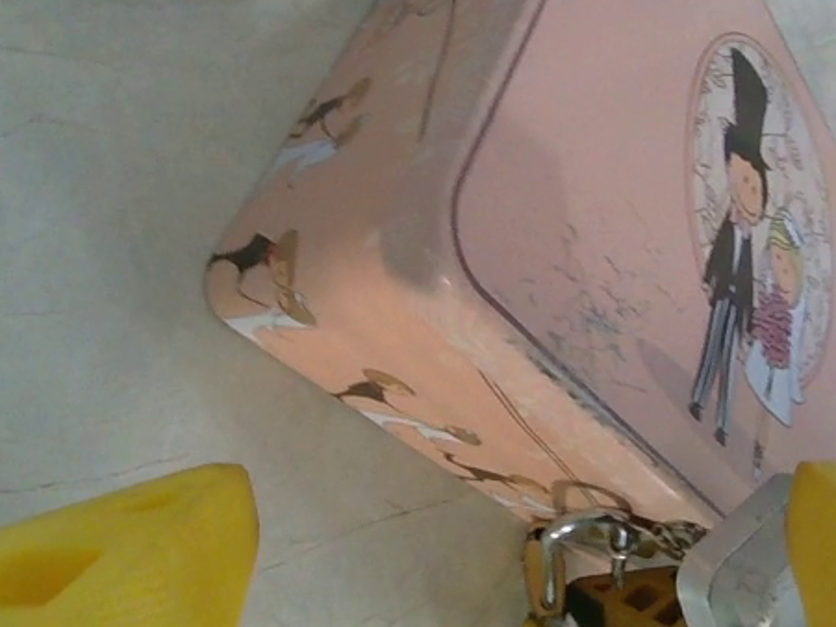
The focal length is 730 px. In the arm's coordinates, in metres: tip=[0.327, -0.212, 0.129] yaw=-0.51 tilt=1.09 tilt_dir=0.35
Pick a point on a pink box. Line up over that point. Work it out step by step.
Pink box: at (558, 230)
Where the gripper would land: (130, 479)
Offset right in the picture ≈ 0.039 m
Offset up in the picture ≈ 0.049 m
Picture right, in the arm's axes = (cos(yaw), sin(yaw)) = (cos(-0.51), sin(-0.51)) = (0.873, -0.488)
Picture up, in the arm's axes = (-sin(yaw), cos(yaw)) = (0.488, 0.873)
Move = offset right × picture right + offset up × picture up = 0.039 × (0.873, -0.488) + 0.049 × (0.488, 0.873) = (0.058, 0.024) m
New position = tip + move = (0.327, -0.212) + (0.058, 0.024) = (0.385, -0.188) m
Distance to move = √(0.058² + 0.024²) = 0.063 m
Lined up before the move (within 0.02 m)? 0.063 ≥ 0.02, so no
